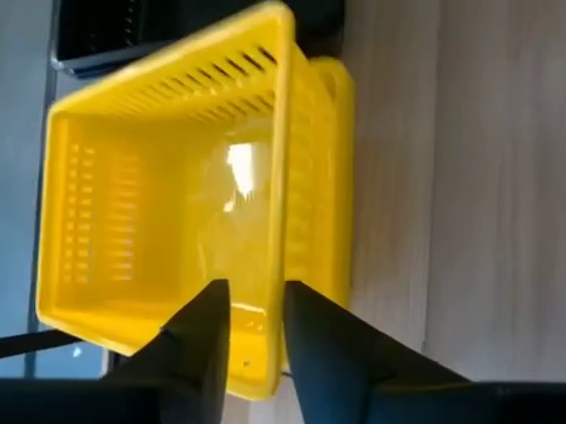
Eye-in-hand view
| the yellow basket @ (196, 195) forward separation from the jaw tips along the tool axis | 0.18 metres |
